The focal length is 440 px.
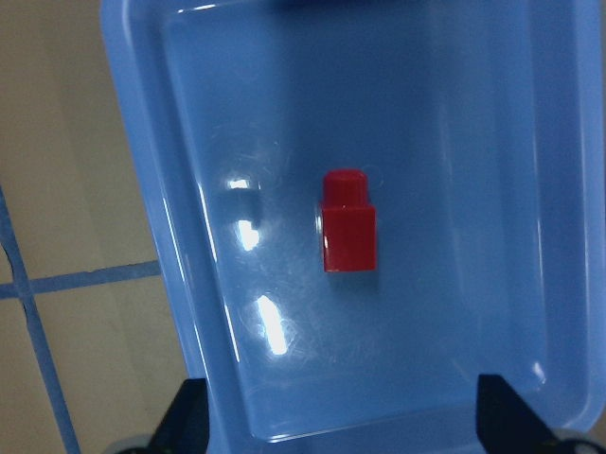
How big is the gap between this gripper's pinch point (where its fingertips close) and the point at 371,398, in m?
0.164

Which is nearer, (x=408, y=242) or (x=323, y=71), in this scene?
(x=323, y=71)

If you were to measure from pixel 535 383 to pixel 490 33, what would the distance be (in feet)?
0.785

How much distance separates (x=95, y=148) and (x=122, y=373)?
14.8cm

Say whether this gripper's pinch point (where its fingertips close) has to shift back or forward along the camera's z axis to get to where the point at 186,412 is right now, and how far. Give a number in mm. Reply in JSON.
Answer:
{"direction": "back", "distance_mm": 37}

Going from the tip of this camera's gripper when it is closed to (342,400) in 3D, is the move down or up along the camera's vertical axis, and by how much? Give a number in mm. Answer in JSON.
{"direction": "down", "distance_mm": 63}

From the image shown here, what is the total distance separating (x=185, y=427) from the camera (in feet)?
0.391

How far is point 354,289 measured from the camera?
0.290 meters

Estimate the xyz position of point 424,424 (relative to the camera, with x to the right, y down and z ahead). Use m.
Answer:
(0.084, 0.138, 0.310)

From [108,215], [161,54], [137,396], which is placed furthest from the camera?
[137,396]

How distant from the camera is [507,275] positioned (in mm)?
294

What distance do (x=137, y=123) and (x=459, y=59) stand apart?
0.621 ft

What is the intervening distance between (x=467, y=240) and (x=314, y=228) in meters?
0.100

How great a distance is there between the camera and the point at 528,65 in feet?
0.871

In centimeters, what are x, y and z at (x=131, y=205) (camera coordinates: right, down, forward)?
(-10.7, -1.4, 26.9)

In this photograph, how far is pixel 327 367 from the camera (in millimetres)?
301

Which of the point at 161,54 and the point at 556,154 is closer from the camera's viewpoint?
the point at 161,54

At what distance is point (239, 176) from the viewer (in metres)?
0.269

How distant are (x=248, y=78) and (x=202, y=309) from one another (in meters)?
0.140

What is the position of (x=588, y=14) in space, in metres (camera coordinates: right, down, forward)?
(0.156, -0.118, 0.240)

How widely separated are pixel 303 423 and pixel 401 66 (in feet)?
0.805

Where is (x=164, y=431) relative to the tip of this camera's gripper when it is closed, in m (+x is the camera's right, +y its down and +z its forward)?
(-0.049, -0.005, -0.047)

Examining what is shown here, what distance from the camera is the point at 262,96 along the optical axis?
0.854 ft

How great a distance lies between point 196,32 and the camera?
250mm

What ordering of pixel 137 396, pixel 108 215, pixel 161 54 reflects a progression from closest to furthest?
1. pixel 161 54
2. pixel 108 215
3. pixel 137 396

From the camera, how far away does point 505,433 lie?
123mm
